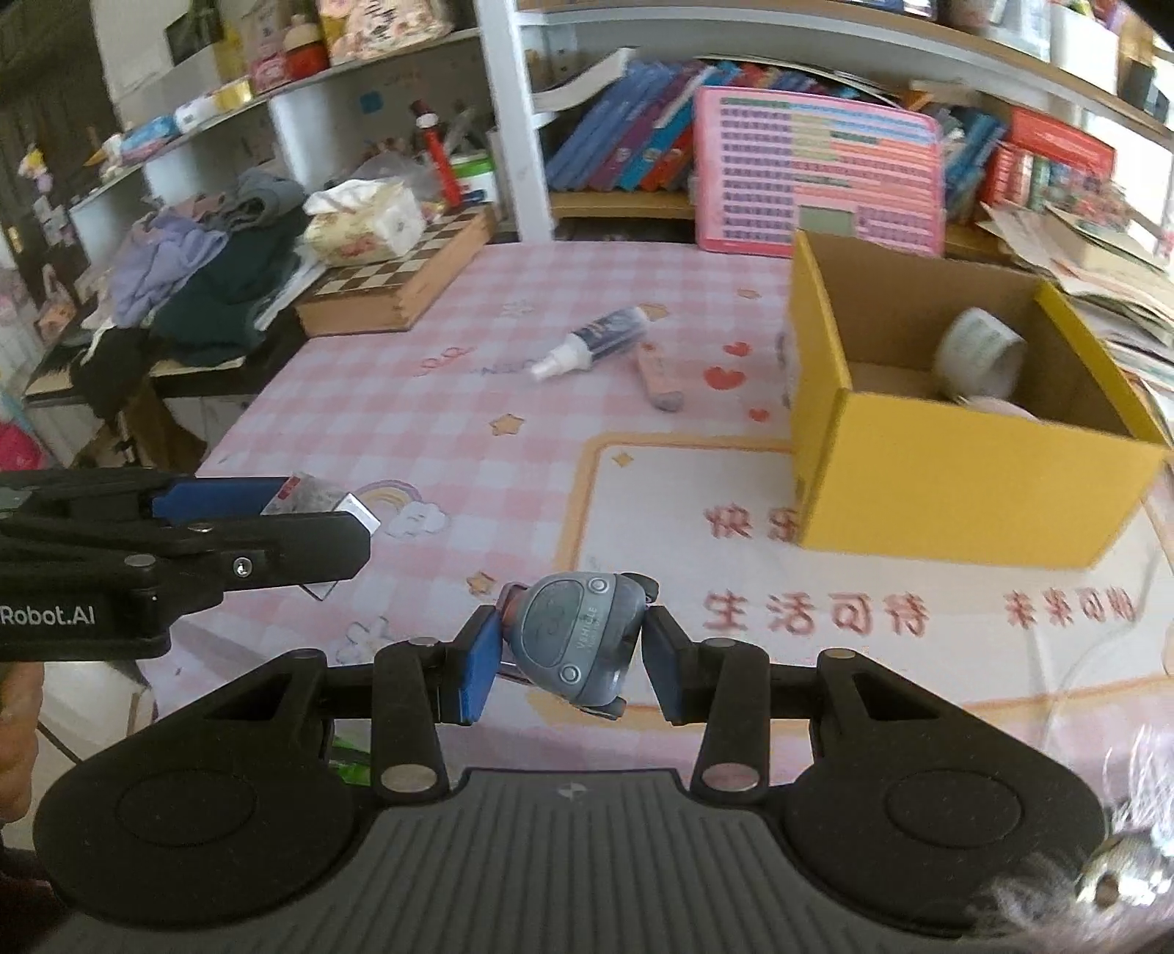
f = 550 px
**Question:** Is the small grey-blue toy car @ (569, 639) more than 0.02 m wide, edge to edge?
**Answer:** Yes

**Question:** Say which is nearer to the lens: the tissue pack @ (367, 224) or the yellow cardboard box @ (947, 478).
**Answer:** The yellow cardboard box

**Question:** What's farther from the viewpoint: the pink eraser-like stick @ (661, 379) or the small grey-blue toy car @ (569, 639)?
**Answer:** The pink eraser-like stick

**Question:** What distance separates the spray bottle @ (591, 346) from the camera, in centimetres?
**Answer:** About 43.3 cm

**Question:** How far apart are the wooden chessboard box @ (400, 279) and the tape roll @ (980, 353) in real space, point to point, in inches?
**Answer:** About 21.3 in

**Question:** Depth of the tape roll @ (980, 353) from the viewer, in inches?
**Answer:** About 12.3 in

